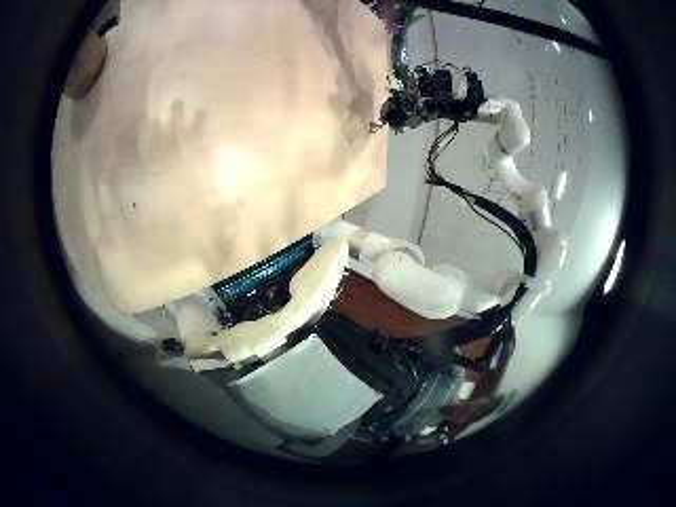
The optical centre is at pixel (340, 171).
> Given the surface at (412, 83) and the surface at (216, 142), return the one farther from the camera.
Options: the surface at (216, 142) | the surface at (412, 83)
the surface at (412, 83)
> The surface at (366, 248) or the surface at (478, 96), which one's closer?
Options: the surface at (366, 248) | the surface at (478, 96)
the surface at (478, 96)
> What depth would a depth sensor at the camera report for the surface at (349, 180)?
Options: 0.555 metres | 0.310 metres
0.555 metres
> Pick the farther one: the surface at (358, 32) or the surface at (298, 186).
Options: the surface at (358, 32) | the surface at (298, 186)
the surface at (358, 32)
> Determine the distance from the surface at (478, 96) to the surface at (412, 83).
Options: 0.158 metres | 0.049 metres | 0.284 metres | 0.088 metres
0.158 metres
